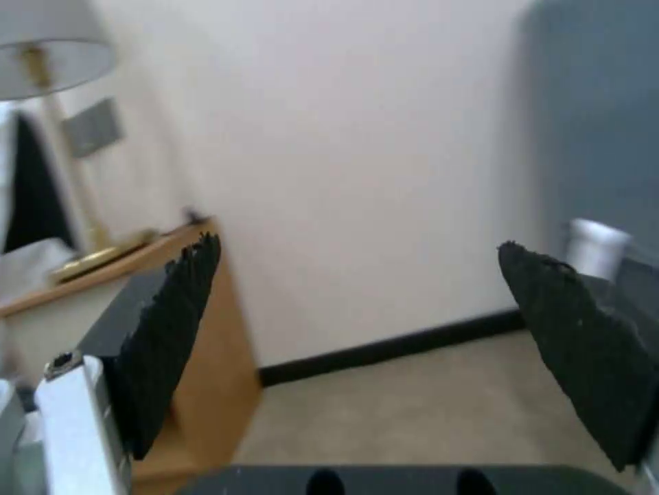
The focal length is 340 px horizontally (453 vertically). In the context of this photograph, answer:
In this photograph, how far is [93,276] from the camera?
0.681m

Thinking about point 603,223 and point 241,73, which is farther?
point 241,73

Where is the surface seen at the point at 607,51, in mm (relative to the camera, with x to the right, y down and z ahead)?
(483, -260, 581)

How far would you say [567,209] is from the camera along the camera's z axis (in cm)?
63.3

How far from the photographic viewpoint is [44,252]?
3.288 feet

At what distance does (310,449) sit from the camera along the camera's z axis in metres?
0.785

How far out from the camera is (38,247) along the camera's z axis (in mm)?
993

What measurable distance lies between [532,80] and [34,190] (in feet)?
4.459

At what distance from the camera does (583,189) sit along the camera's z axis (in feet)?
2.049

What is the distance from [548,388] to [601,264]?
326 mm

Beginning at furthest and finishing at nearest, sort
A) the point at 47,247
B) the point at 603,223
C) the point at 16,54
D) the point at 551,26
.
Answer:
the point at 47,247 > the point at 16,54 > the point at 551,26 > the point at 603,223

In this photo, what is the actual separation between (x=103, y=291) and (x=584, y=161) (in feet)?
3.143

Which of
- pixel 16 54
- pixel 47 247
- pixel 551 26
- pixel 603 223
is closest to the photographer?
pixel 603 223

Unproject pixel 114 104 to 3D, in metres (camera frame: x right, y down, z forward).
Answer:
(-0.633, -0.322, 0.977)

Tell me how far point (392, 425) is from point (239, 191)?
2.016ft

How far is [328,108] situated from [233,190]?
1.066 ft

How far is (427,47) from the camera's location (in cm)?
77.2

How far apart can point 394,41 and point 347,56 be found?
0.113m

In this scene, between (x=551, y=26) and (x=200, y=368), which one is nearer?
(x=551, y=26)

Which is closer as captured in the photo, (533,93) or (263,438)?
(533,93)

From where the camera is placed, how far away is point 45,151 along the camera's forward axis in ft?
3.398

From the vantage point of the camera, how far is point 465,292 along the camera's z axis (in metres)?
0.883

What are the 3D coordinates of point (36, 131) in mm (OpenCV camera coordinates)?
(-904, -274, 1024)
